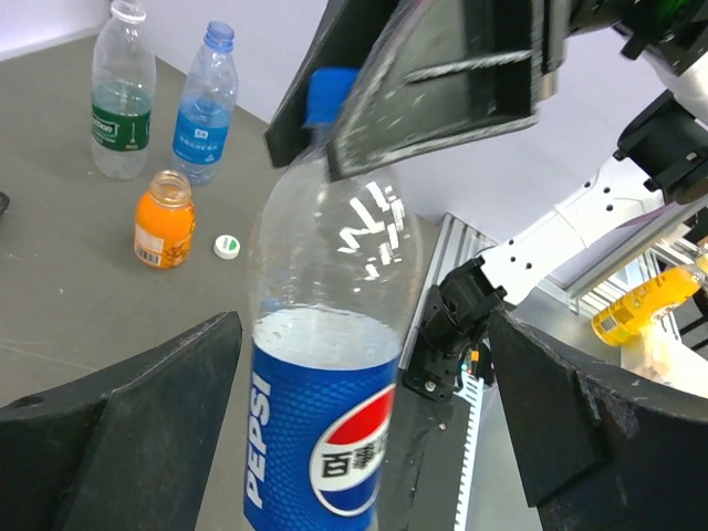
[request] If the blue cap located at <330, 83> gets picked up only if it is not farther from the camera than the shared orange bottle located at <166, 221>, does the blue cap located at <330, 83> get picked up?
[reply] yes
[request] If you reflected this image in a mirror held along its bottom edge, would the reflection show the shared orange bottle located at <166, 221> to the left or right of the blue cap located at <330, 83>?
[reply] left
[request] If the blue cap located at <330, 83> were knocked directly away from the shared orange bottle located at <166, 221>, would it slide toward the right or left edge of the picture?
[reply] right
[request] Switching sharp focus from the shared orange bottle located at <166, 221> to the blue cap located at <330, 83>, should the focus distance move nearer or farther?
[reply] nearer
